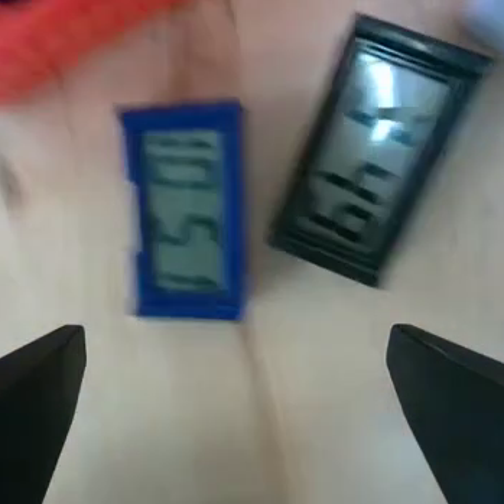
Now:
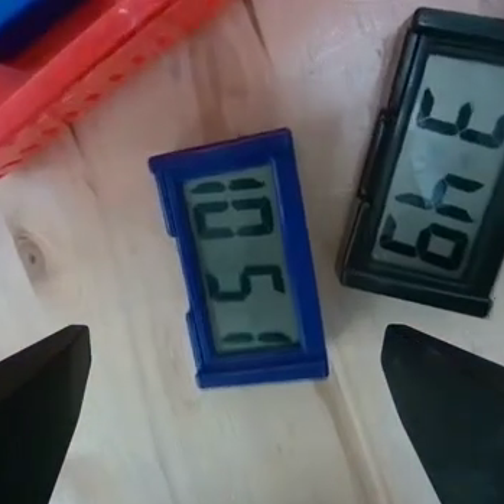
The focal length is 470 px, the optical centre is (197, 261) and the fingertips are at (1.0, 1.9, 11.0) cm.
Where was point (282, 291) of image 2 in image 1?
[216, 242]
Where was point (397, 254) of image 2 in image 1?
[315, 224]
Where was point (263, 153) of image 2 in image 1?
[215, 119]
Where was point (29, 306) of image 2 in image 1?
[1, 229]
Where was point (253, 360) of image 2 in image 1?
[184, 298]
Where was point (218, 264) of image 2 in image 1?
[166, 212]
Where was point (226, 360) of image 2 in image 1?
[162, 295]
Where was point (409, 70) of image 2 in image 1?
[348, 66]
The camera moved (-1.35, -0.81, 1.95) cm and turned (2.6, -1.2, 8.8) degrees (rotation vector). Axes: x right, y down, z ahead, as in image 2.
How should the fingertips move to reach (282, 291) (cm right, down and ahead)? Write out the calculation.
Match in image 1: (216, 242)
Lens distortion: small
With the camera's turn undone = (216, 242) rotated by (-2.6, 1.2, -8.8) degrees = (224, 260)
Parallax in x = 224 - 282 = -58 px
Pixels from centre = 224 - 197 = 27 px
Depth = (focal length * move right - pixels from centre * move ahead) / parallax = (470 * (-1.35) - 27 * 1.95) / (-58) = (-634.5 - 52.65) / (-58) = -687.15 / (-58) = 11.8 cm
Right of the camera = (x - centre x) * depth / focal length = (282 - 197) * 11.8 / 470 = 2.1 cm
Down from the camera = (y - centre y) * depth / focal length = (291 - 261) * 11.8 / 470 = 0.8 cm
From the fingertips = (right, down, depth) - fingertips = (2.1, 0.8, 11.8) - (1.0, 1.9, 11.0) = (1.1, -1.1, 0.8) cm
Between the fingers? maybe
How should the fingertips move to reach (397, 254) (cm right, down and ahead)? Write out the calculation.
Match in image 1: (315, 224)
Lens distortion: small
With the camera's turn undone = (315, 224) rotated by (-2.6, 1.2, -8.8) degrees = (320, 227)
Parallax in x = 320 - 397 = -77 px
Pixels from centre = 320 - 197 = 123 px
Depth = (focal length * move right - pixels from centre * move ahead) / parallax = (470 * (-1.35) - 123 * 1.95) / (-77) = (-634.5 - 239.85) / (-77) = -874.35 / (-77) = 11.4 cm
Right of the camera = (x - centre x) * depth / focal length = (397 - 197) * 11.4 / 470 = 4.9 cm
Down from the camera = (y - centre y) * depth / focal length = (254 - 261) * 11.4 / 470 = -0.2 cm
From the fingertips = (right, down, depth) - fingertips = (4.9, -0.2, 11.4) - (1.0, 1.9, 11.0) = (3.9, -2.1, 0.4) cm
Between the fingers? maybe
